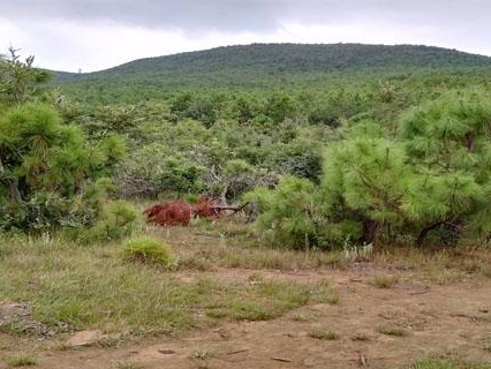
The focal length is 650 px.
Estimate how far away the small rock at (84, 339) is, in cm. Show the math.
Endpoints: (67, 340), (103, 335)
Actual span ≈ 24.0 cm
Span in the image = √((103 − 67)² + (340 − 335)²) = 36 px
Distance from the camera = focal length × actual span ÷ span in the image = 650 × 24.0 ÷ 36 = 433.3 cm
